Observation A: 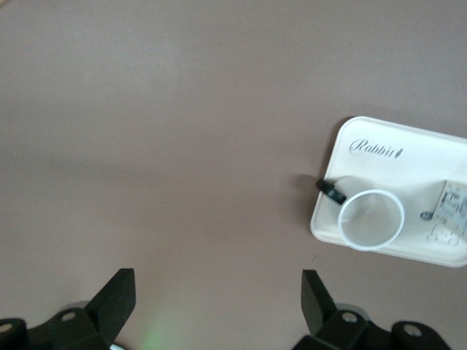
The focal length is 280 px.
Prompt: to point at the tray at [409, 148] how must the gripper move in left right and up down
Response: 0.295 m to the right, 0.083 m up

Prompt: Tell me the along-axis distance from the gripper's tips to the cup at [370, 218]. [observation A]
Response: 0.313 m

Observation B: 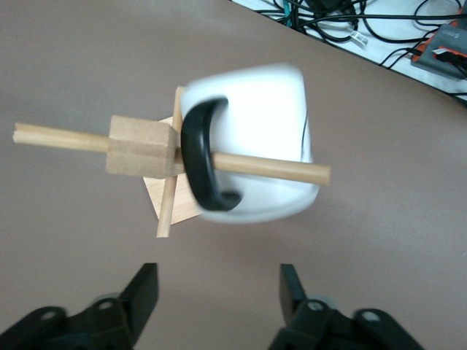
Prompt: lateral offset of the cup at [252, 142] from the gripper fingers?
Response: 0.020 m to the right

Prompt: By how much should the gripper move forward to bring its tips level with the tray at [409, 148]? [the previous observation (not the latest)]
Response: 0.308 m

